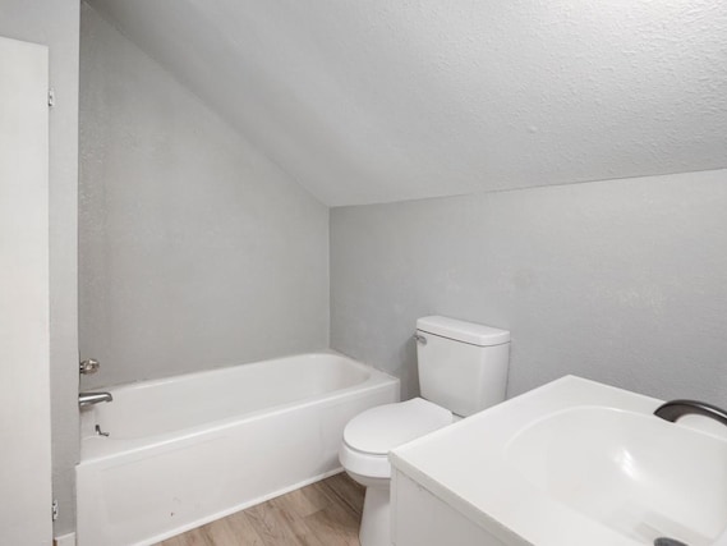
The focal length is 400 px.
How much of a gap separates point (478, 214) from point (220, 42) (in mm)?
1354

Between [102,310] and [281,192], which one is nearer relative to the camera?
[102,310]

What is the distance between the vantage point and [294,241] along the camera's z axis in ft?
8.78

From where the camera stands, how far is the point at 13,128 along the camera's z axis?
1.20 meters

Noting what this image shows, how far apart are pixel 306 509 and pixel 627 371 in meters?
1.44

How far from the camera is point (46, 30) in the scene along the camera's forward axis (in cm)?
129

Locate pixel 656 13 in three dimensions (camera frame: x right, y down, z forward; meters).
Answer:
(0.64, -0.57, 0.90)

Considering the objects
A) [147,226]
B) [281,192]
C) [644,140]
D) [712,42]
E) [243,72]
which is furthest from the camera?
[281,192]

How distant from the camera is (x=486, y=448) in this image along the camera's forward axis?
2.68 ft

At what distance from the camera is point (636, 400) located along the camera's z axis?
1.08m

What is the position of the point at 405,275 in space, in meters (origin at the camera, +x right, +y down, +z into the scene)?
(0.23, 0.01, 2.19)

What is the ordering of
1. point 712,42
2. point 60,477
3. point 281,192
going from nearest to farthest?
point 712,42 → point 60,477 → point 281,192

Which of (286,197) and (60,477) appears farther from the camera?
(286,197)

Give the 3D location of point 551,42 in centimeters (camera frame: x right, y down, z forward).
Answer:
(49, -60, 106)

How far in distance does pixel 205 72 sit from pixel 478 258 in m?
1.63

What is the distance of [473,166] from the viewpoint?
1650mm

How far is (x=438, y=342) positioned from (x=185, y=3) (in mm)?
1764

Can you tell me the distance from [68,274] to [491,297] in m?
1.67

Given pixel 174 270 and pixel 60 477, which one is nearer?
pixel 60 477

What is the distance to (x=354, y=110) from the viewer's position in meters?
1.68

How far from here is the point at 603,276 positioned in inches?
55.2

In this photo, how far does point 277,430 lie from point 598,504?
136cm

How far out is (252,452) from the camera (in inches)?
71.0
